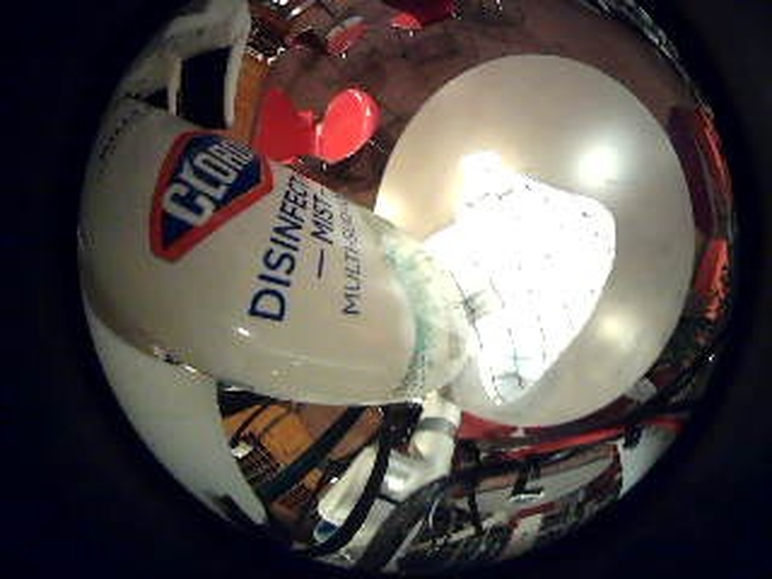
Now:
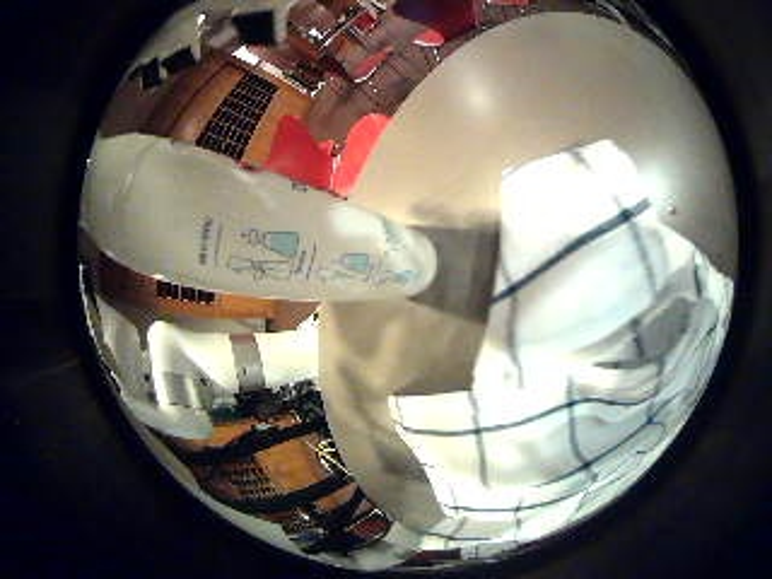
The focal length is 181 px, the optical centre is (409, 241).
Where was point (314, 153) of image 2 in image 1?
[299, 124]
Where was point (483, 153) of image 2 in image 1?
[455, 149]
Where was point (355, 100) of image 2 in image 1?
[319, 66]
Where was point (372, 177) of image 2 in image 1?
[402, 154]
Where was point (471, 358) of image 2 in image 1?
[455, 218]
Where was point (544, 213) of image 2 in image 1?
[472, 171]
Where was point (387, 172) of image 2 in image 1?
[411, 152]
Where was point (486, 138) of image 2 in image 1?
[456, 143]
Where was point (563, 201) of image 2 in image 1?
[478, 168]
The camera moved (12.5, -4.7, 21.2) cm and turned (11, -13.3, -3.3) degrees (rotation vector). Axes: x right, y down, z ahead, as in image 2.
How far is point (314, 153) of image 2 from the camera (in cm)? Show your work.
In image 1: (299, 124)
Lens distortion: too large to triangulate
Depth by eye ≈ 82.4 cm
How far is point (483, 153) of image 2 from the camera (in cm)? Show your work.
In image 1: (455, 149)
Lens distortion: too large to triangulate
Depth by eye ≈ 12.4 cm
